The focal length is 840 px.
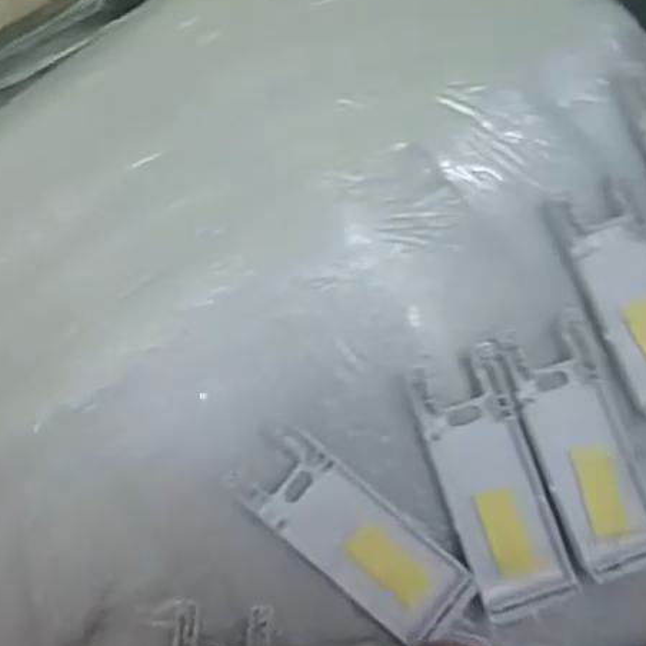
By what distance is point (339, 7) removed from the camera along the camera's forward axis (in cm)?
36.9

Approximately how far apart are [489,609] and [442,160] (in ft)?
0.622

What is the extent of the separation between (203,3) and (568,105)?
0.569ft

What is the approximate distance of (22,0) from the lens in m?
0.369

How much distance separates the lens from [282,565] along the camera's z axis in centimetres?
35.5

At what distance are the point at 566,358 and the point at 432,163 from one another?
10.3 centimetres

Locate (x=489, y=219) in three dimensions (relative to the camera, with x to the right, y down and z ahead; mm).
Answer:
(74, -47, 376)

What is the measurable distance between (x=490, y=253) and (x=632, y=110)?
0.095 meters

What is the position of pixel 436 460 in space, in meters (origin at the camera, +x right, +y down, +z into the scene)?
(0.047, 0.056, 0.359)

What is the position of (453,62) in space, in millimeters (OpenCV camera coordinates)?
(59, -120, 378)

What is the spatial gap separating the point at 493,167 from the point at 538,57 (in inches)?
2.26

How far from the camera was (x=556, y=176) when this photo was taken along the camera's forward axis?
0.379m

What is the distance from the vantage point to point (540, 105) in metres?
0.386

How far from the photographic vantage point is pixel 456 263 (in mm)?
373

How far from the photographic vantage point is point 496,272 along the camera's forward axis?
1.229ft

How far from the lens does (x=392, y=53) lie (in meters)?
0.371

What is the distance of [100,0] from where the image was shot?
36.6 cm

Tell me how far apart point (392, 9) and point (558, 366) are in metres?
0.175
